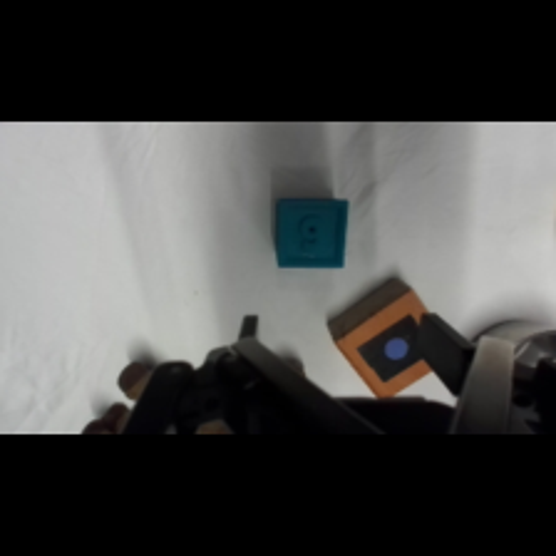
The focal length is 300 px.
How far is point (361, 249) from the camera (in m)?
0.30
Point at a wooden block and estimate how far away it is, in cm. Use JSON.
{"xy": [390, 346], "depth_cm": 28.6}
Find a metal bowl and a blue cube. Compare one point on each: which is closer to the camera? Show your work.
Metal bowl: pixel (537, 348), depth: about 32.2 cm
Blue cube: pixel (309, 234), depth: about 24.7 cm
Depths: 24.7 < 32.2
Closer to the camera: blue cube
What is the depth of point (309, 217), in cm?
24.4
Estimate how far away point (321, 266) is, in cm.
25.2
